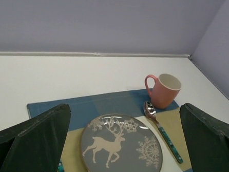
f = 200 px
From this vantage point, how far off is the plate seen at (121, 150), in cm? Leave out the unit.
Answer:
50.8
what's the side-to-side gap from the fingers to the plate seen at (121, 150)
Give it in cm. Leave out the unit. Count right as positive.
Answer:
-2.2
